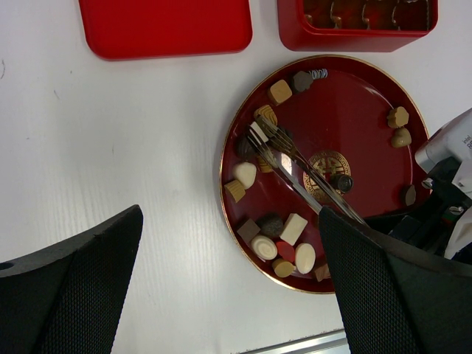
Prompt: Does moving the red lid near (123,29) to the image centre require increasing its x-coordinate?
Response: Yes

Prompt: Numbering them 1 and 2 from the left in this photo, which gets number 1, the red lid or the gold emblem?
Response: The red lid

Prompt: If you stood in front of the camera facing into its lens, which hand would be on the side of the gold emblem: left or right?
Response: Left

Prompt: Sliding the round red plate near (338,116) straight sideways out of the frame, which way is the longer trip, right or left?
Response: Left

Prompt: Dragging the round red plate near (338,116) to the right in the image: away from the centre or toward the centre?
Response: Away from the centre

